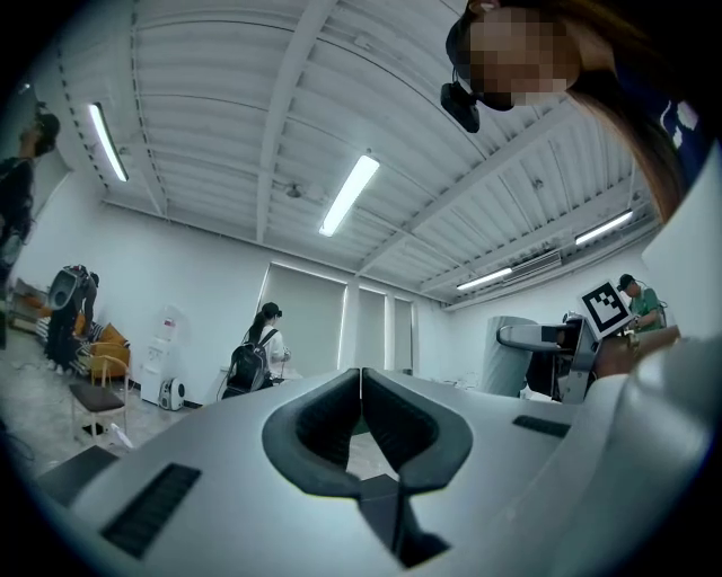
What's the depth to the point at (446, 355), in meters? Looks like 4.768 m.
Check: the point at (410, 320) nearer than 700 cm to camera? yep
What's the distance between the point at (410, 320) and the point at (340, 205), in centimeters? Around 370.4 cm, point to point.
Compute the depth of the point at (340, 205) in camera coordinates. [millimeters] Looks like 1872 mm.
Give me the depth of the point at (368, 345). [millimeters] I'd estimate 3820 mm.
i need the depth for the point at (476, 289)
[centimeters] It's roughly 441.4 cm from the lens.
